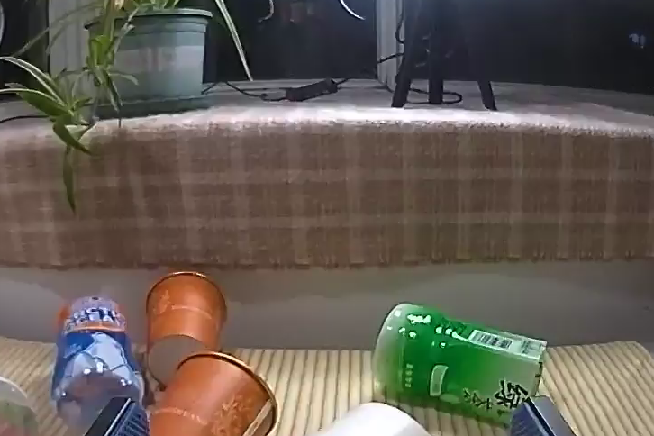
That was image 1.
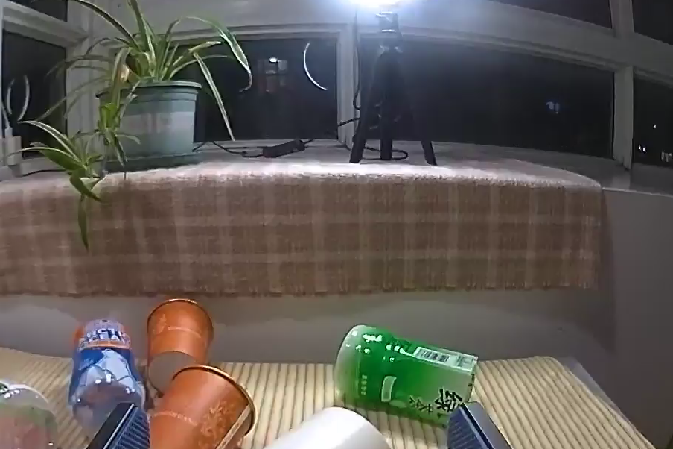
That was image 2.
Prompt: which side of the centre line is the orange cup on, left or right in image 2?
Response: left

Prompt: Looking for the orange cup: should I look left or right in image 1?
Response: left

